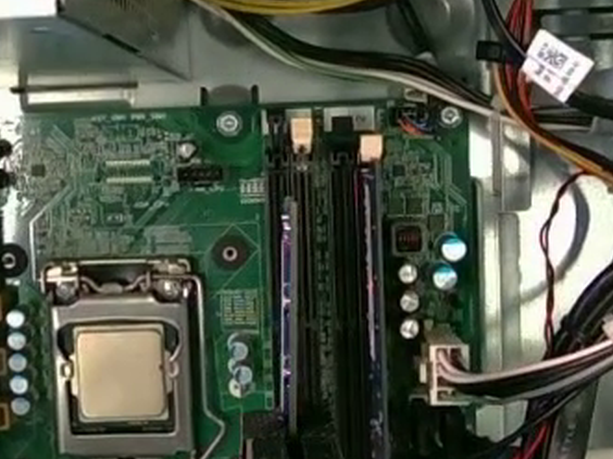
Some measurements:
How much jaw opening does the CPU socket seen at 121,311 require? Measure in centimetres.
4.6 centimetres.
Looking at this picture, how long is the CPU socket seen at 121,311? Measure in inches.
2.6 inches.
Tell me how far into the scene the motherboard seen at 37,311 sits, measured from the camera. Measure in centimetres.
24.6 centimetres.
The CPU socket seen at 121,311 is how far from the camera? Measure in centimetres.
24.1 centimetres.
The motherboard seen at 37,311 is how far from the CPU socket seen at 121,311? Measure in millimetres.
29 millimetres.
